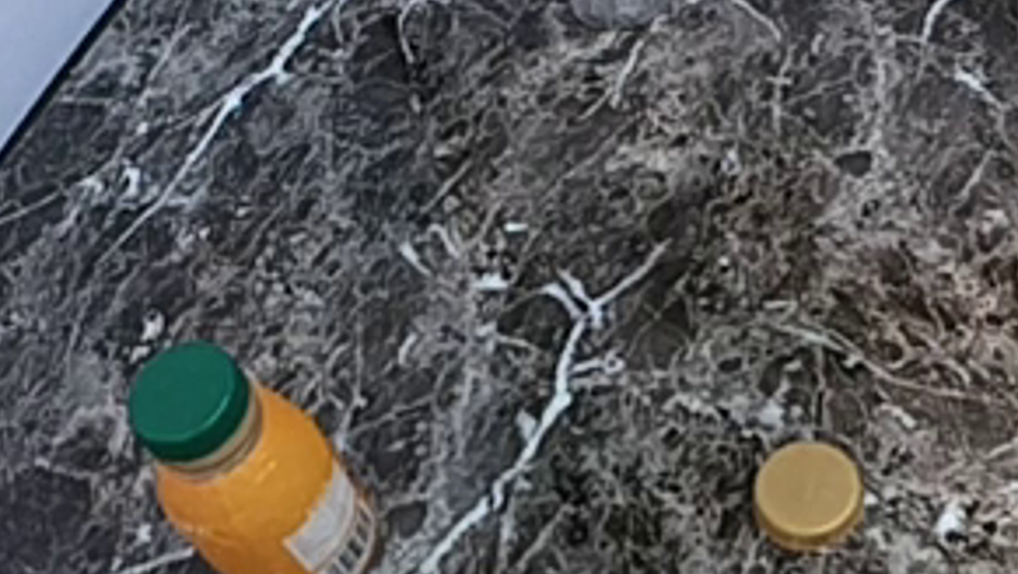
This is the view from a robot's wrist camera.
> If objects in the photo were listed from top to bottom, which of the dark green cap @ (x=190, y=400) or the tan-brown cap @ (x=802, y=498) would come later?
The tan-brown cap.
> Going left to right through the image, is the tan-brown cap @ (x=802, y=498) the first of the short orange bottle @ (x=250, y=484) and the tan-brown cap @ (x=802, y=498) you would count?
No.
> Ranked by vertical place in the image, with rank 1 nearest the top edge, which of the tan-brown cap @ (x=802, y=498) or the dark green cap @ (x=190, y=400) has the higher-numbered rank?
The tan-brown cap.
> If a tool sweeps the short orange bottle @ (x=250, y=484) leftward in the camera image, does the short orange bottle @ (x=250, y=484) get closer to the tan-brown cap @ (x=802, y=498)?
No.
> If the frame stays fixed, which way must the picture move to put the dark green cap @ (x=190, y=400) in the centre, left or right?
Right.
